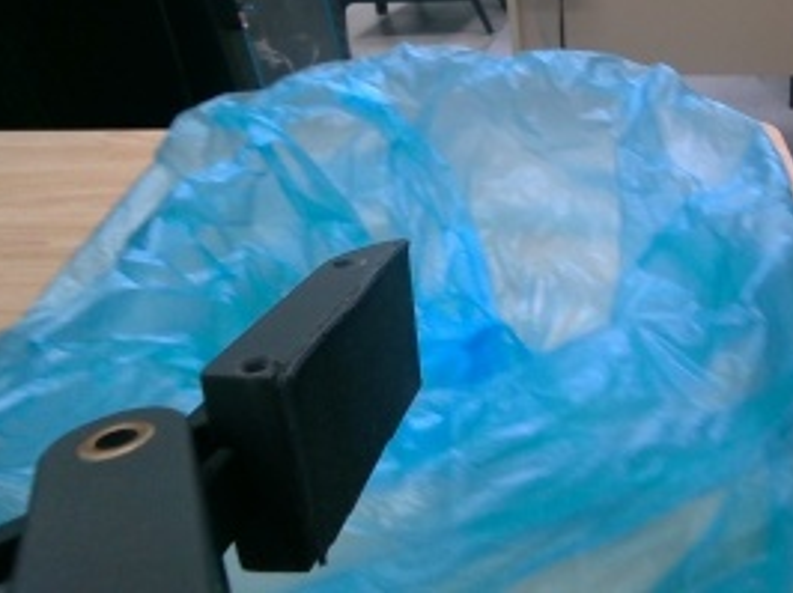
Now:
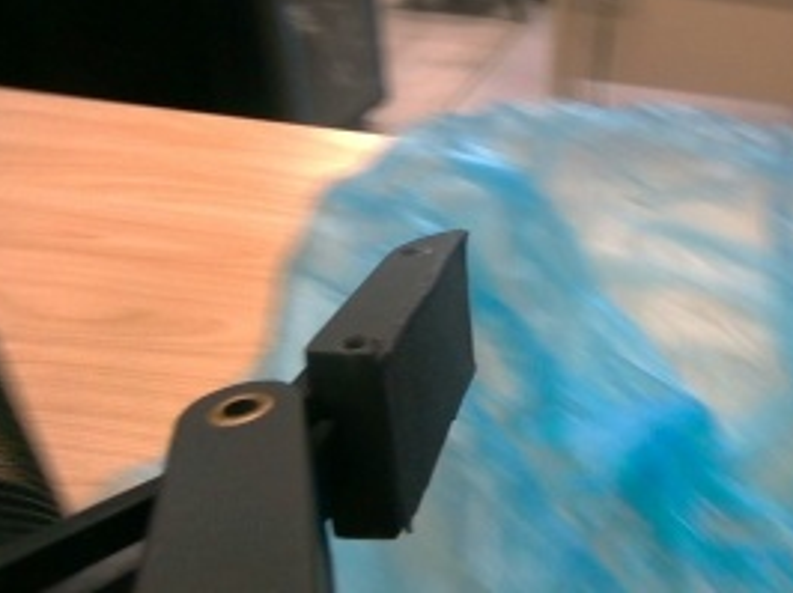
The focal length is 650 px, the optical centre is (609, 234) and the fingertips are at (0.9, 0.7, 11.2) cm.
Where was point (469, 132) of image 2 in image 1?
[352, 69]
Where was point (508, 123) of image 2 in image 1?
[394, 64]
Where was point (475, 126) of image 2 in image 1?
[360, 67]
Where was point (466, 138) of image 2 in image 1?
[347, 73]
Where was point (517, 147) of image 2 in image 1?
[400, 84]
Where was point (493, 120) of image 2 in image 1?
[379, 62]
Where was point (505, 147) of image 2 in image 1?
[386, 83]
